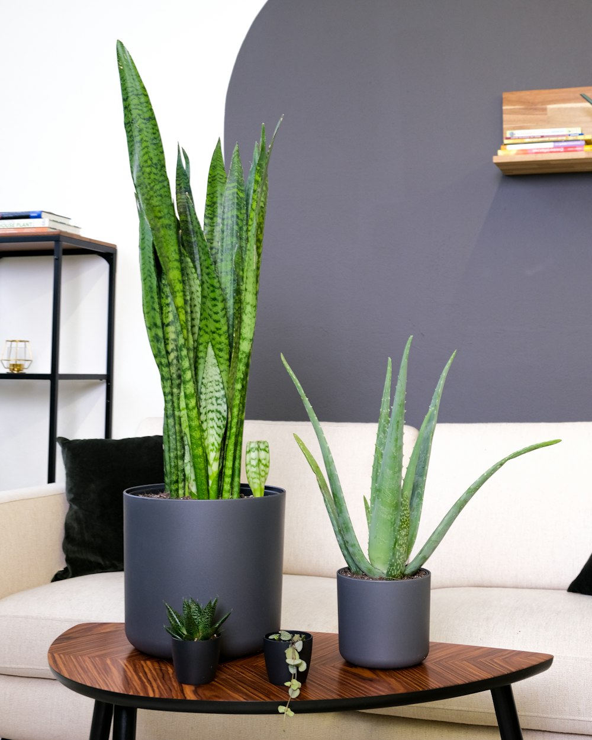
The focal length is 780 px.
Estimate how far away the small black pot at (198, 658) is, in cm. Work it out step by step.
Endpoints: (196, 640), (196, 686)
True span ≈ 5.7 cm
Span in the image = 686 − 640 = 46 px
Depth = focal length × true span ÷ span in the image = 780 × 5.7 ÷ 46 = 96.7 cm
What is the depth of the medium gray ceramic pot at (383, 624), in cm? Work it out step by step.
Endpoints: (383, 580), (383, 669)
True span ≈ 11.9 cm
Span in the image = 669 − 580 = 89 px
Depth = focal length × true span ÷ span in the image = 780 × 11.9 ÷ 89 = 104.3 cm
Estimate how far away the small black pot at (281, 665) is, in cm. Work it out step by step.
Endpoints: (284, 631), (284, 685)
True span ≈ 6.8 cm
Span in the image = 685 − 631 = 54 px
Depth = focal length × true span ÷ span in the image = 780 × 6.8 ÷ 54 = 98.2 cm
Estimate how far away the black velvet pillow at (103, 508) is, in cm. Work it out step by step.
Endpoints: (107, 439), (107, 572)
True span ≈ 35.0 cm
Span in the image = 572 − 439 = 133 px
Depth = focal length × true span ÷ span in the image = 780 × 35.0 ÷ 133 = 205.3 cm
